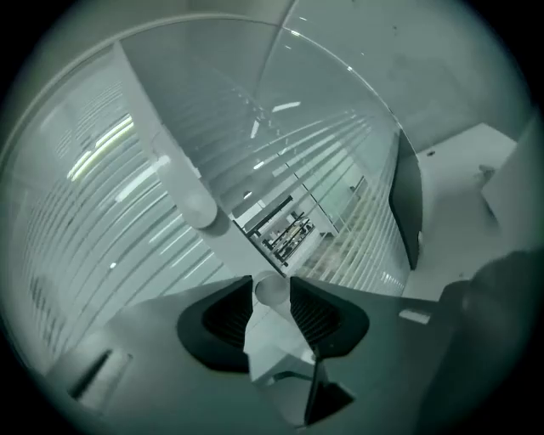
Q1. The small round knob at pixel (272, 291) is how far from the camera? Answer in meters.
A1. 0.114 meters.

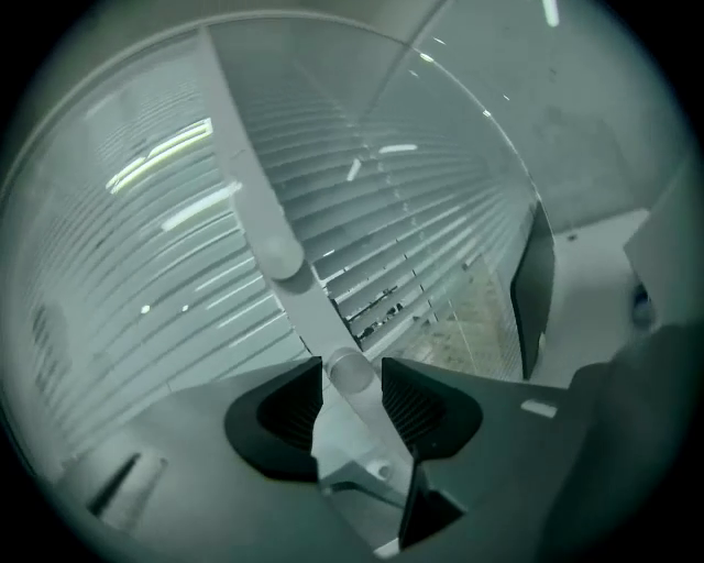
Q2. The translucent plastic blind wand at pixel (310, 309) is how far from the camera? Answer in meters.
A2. 0.120 meters.

